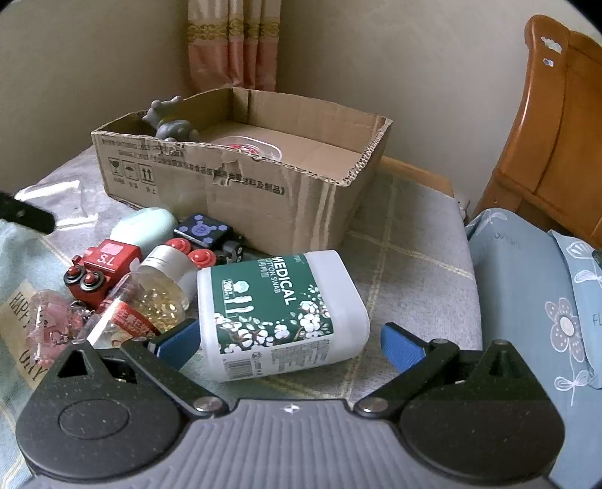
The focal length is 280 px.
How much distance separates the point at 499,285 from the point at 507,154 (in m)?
0.373

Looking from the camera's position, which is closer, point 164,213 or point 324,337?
point 324,337

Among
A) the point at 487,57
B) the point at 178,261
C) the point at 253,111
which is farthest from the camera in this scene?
the point at 487,57

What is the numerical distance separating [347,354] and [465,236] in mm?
233

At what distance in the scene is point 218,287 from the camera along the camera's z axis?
14.0 cm

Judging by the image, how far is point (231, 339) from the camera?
0.399 feet

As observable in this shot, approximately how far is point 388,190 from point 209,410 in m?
0.322

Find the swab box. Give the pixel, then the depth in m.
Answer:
(278, 312), 0.133 m

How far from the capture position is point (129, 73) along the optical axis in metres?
0.489

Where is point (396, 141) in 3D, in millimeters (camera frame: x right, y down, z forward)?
(339, -379, 808)

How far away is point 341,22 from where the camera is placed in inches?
24.73

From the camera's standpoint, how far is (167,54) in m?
0.547

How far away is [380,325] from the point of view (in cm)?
18.3

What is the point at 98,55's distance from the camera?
38.6 centimetres

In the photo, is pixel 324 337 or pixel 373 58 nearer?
pixel 324 337

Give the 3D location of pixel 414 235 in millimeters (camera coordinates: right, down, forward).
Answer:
(123, -23, 262)

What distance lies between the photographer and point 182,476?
3.4 cm

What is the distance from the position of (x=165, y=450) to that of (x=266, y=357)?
0.088 meters
